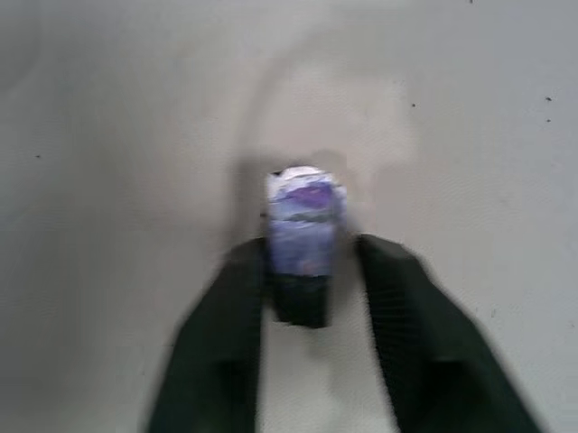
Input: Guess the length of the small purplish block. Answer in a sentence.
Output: The estimate for the length of the small purplish block is 41 mm.
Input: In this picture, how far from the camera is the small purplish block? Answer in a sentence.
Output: The image puts the small purplish block at a depth of 89 mm.
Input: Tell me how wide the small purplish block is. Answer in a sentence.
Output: To grasp the small purplish block, the gripper must open about 17 mm.
